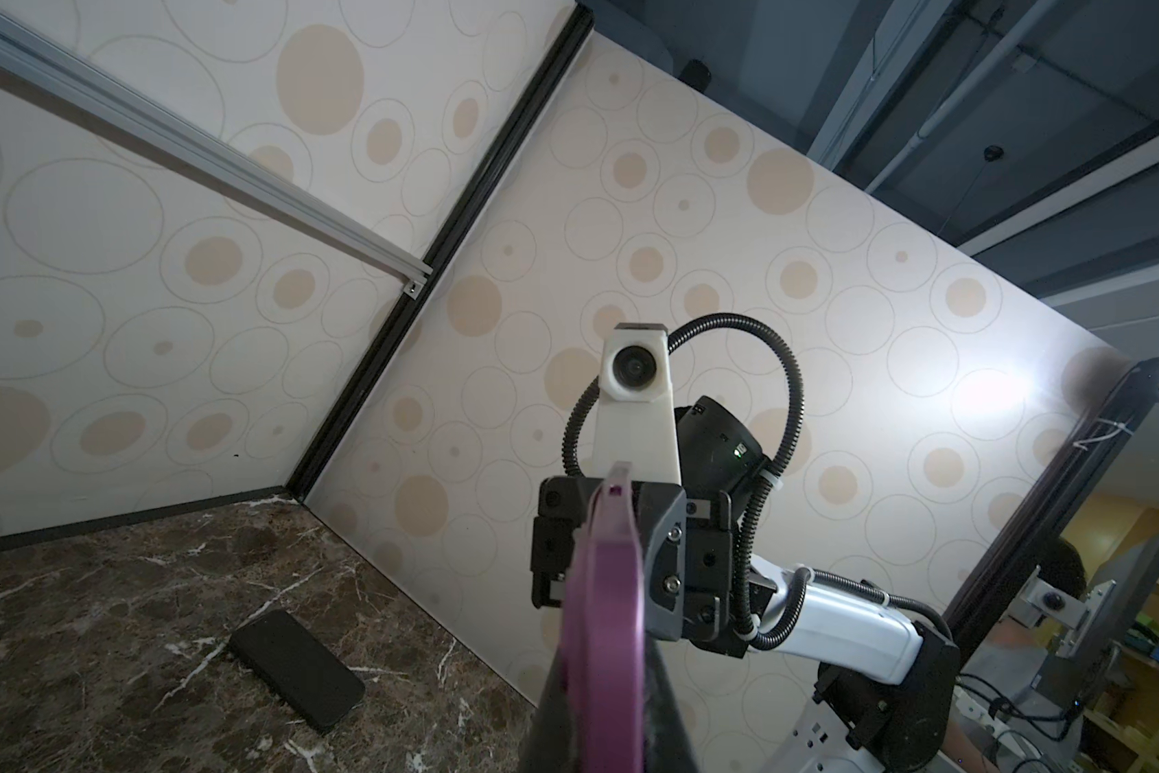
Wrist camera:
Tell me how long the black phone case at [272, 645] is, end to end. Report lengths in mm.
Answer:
149mm
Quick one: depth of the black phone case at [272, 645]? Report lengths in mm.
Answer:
532mm
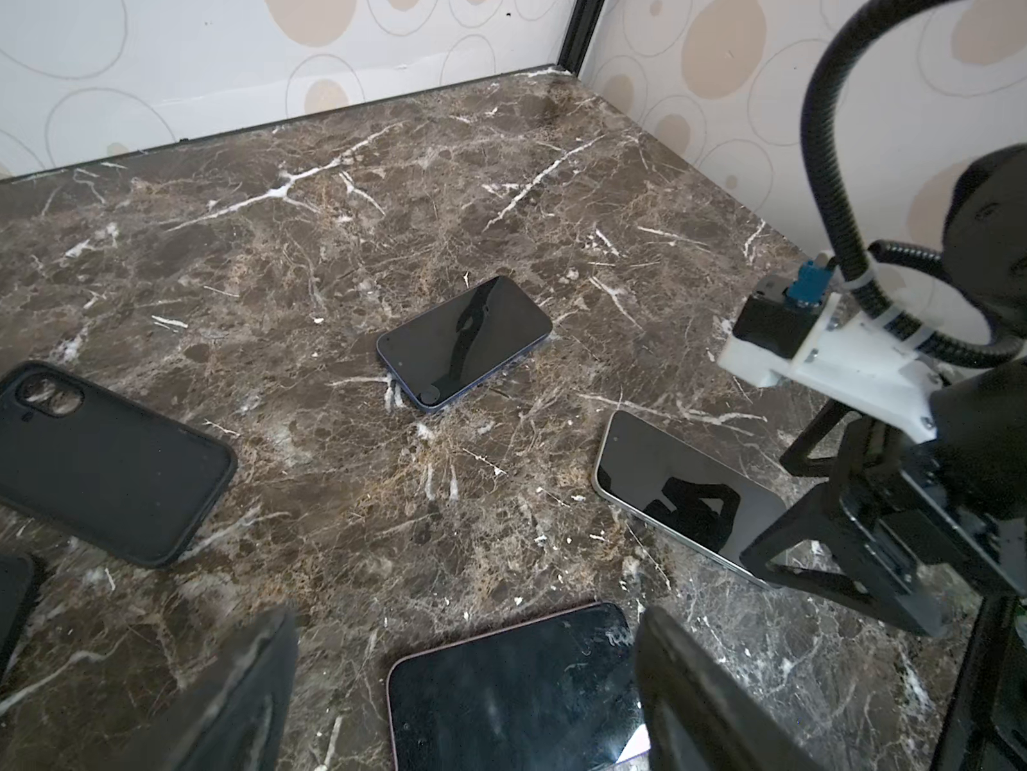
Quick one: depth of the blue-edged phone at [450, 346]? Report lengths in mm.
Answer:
342mm
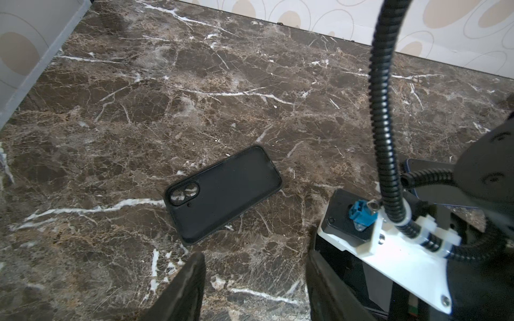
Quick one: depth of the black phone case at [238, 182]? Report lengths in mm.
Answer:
251mm
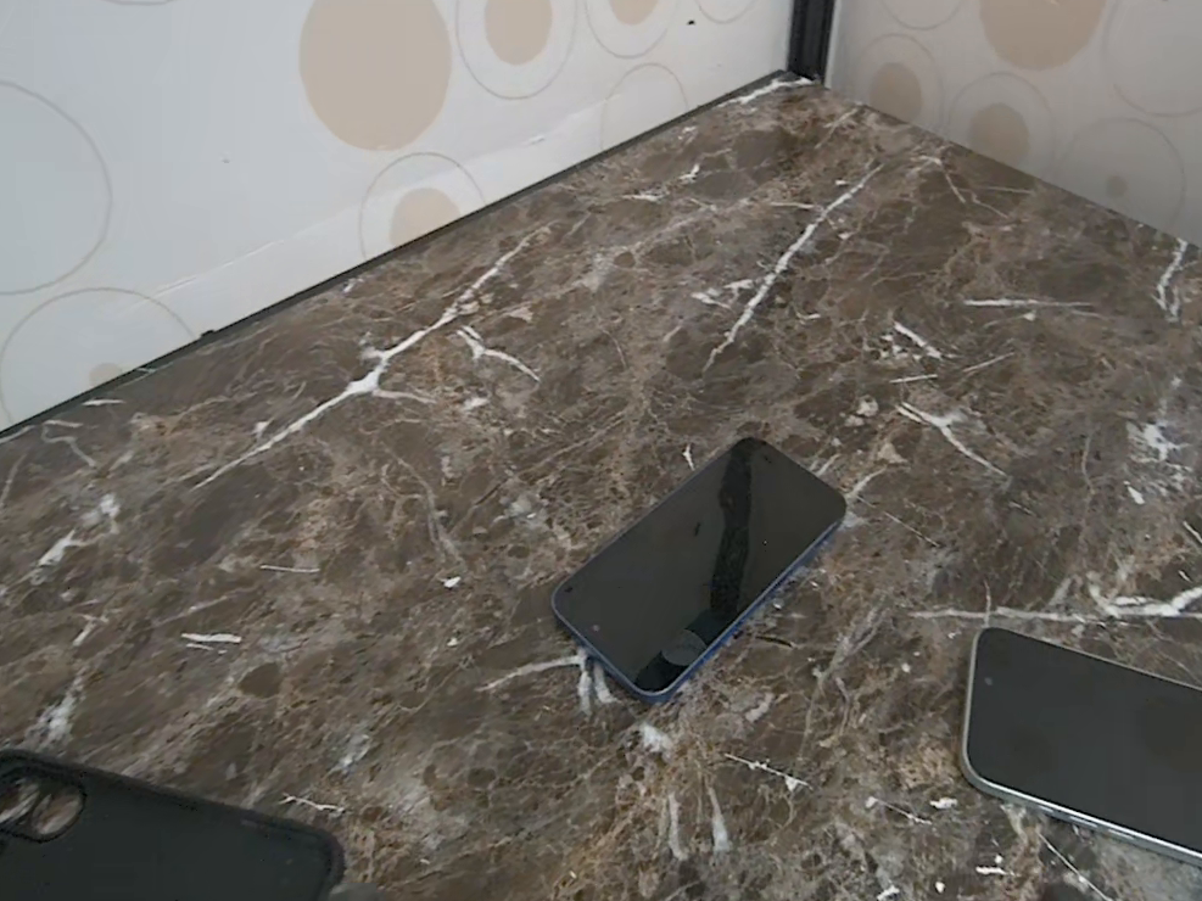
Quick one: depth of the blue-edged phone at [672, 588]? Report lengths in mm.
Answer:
377mm
